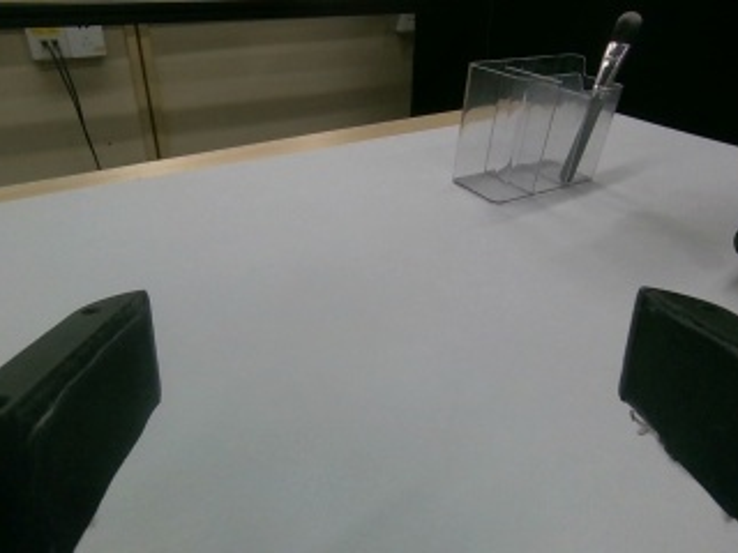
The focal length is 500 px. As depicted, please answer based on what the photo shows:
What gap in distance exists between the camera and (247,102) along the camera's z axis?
5.189 feet

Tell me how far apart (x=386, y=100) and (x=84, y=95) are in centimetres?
104.1

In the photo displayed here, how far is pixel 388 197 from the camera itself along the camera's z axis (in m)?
0.42

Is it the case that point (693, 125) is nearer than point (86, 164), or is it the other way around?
point (693, 125)

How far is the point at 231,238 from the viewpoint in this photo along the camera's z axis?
348 millimetres

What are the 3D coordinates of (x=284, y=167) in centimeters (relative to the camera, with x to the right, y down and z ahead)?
(-7.9, -10.2, 46.1)

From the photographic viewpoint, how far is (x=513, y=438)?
22.0cm

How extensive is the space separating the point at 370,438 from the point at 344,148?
361mm

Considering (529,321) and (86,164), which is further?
(86,164)

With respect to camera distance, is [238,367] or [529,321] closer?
[238,367]

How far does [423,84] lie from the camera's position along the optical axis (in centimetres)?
146.2

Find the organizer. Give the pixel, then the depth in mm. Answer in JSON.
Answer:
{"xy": [529, 127], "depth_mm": 391}

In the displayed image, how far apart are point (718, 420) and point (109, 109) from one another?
1556mm

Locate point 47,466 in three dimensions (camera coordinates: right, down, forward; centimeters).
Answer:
(-3.9, 2.3, 5.8)

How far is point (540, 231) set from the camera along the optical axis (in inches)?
15.16

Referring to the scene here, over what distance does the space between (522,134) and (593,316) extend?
0.532 ft

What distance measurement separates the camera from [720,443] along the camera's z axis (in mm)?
75

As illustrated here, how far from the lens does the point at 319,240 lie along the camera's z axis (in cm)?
35.2
